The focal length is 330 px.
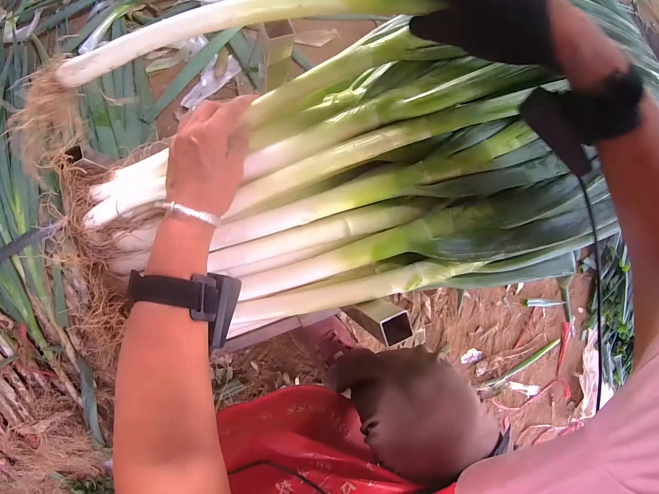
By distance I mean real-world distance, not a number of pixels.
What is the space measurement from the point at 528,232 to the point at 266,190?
0.257 m

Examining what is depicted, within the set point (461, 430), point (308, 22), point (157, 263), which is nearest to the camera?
point (157, 263)

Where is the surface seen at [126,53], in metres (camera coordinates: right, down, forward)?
(-0.164, -0.153, 0.190)

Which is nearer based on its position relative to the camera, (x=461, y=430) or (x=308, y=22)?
(x=461, y=430)

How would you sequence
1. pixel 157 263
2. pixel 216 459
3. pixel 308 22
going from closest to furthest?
1. pixel 216 459
2. pixel 157 263
3. pixel 308 22

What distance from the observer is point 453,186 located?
0.292 meters

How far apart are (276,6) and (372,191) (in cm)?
18.3

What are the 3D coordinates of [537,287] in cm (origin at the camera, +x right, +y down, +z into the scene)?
(63.7, 13.7, 84.9)

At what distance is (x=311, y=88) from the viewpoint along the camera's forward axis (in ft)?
0.952

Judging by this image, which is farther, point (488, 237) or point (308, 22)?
point (308, 22)

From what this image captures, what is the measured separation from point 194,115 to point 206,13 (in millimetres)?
111

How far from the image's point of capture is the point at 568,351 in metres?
0.886

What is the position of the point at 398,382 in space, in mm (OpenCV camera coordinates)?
(72, 141, 313)

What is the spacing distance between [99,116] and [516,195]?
76.3cm

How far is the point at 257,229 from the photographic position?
1.026 ft

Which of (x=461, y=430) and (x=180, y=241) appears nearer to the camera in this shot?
(x=180, y=241)

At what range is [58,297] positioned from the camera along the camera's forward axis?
0.490 m

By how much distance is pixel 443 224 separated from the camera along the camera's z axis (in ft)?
0.969

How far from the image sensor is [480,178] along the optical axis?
28.6cm

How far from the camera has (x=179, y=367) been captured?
0.197m

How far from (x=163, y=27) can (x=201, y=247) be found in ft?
0.595

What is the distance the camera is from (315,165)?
290 millimetres

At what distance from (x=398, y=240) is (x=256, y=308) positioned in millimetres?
162
